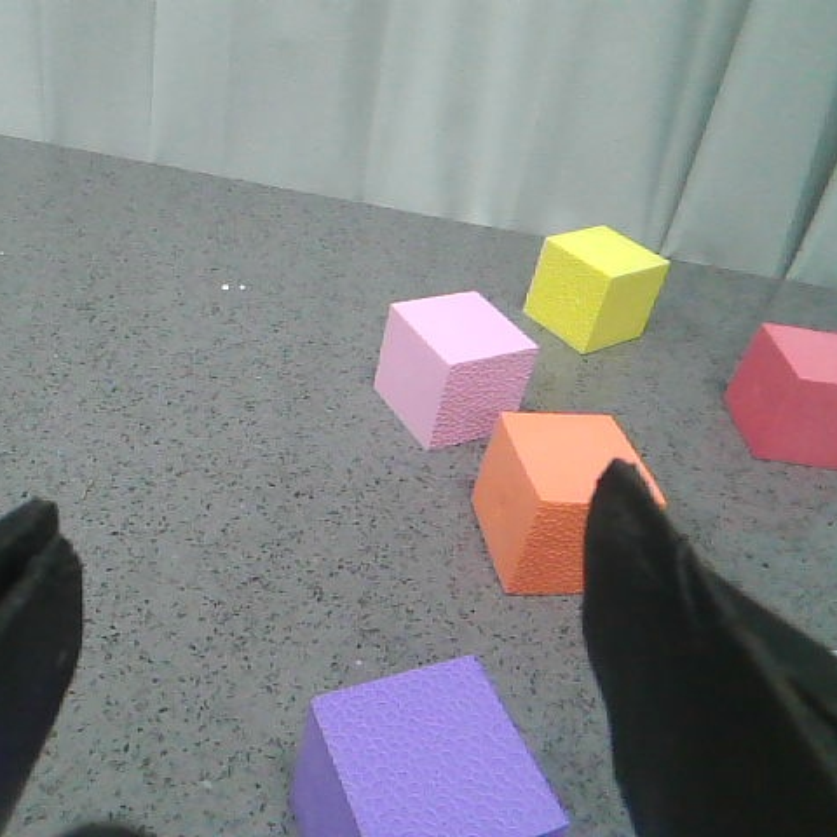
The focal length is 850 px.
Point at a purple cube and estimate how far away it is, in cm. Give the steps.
Position in the image: (422, 761)
Edge pixels: (300, 746), (527, 746)
Apparent span = 527 - 300 = 227 px
Actual span ~ 7.1 cm
Distance = focal length * actual span / apparent span = 850 * 7.1 / 227 = 26.6 cm
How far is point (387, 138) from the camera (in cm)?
69.2
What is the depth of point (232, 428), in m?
0.456
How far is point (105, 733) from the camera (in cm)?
30.9
